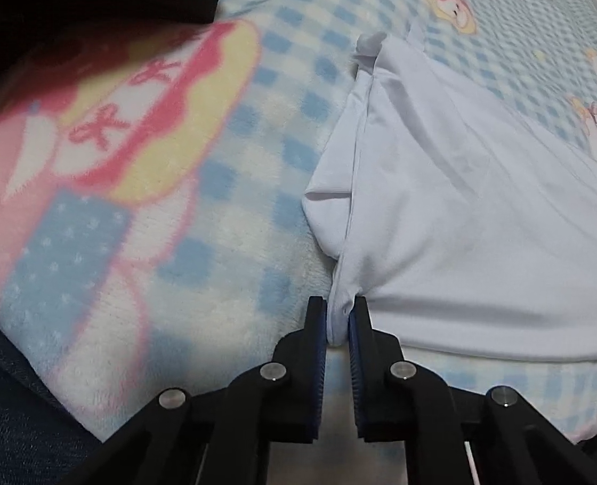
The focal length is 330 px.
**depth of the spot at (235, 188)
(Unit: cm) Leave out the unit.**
10.6

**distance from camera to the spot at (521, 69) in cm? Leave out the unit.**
26.5

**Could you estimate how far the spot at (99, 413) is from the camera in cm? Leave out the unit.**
7.2

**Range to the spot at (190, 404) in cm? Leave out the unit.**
7.1

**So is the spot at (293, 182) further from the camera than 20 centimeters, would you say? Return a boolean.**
false

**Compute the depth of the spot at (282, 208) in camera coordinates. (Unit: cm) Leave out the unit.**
11.1

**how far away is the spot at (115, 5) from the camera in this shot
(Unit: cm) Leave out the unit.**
10.8

